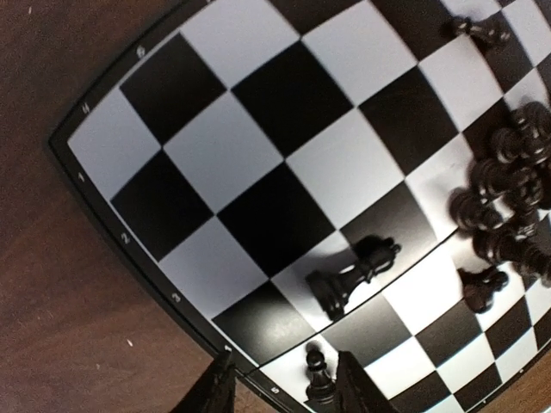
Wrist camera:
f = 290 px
> Determine the vertical component, in the gripper camera image, of the black pawn at column 480, row 286's offset from the gripper's pointing line. Answer in inches. Tell me briefly.
0.7 inches up in the tool frame.
> Work out how far the black-and-white checkered board at column 284, row 131 is from the camera's viewpoint. Answer in inches. Tell me briefly.
About 3.8 inches.
> Report the distance the black pawn at column 480, row 286 lies ahead of the fingertips along the gripper's heading. Answer in inches. Tell me briefly.
Looks like 0.7 inches.
> lateral delta fingertips to the black pawn at column 480, row 286
Answer in inches. Tell me briefly.
Maybe 3.3 inches right.
> What lateral and vertical jog brings the TCP onto the line toward the black-and-white checkered board at column 284, row 131, in inches? Tell me briefly.
Correction is 0.0 inches left and 2.9 inches up.
